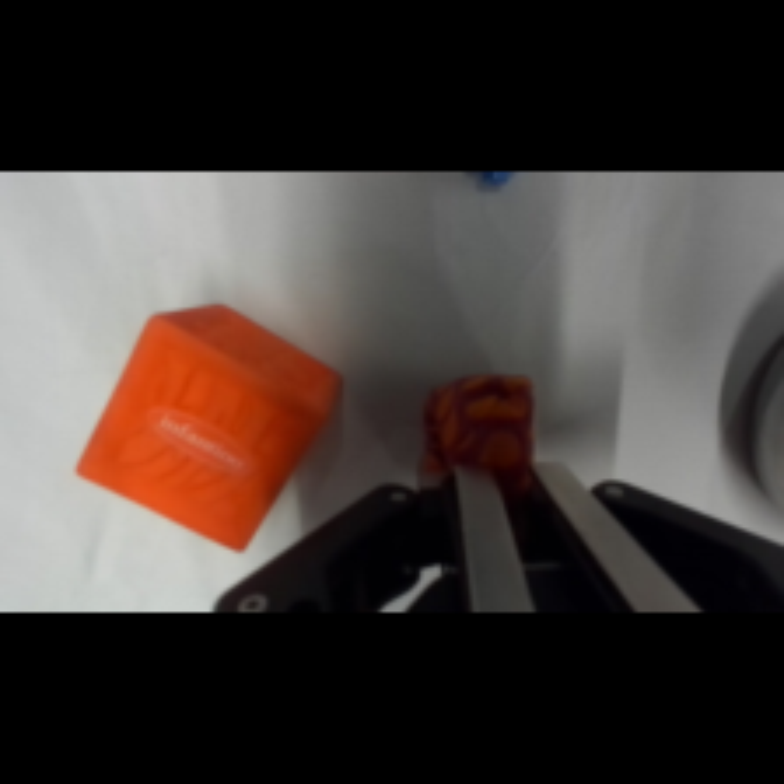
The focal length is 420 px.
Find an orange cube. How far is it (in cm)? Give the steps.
Location: (211, 414)
Opposite edges: (122, 376), (295, 461)
Apparent span = sqrt((295 - 122)^2 + (461 - 376)^2) = 193 px
Actual span ≈ 5.3 cm
Depth = focal length * actual span / apparent span = 420 * 5.3 / 193 = 11.5 cm
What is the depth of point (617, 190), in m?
0.155
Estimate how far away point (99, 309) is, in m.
0.162
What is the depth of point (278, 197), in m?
0.153
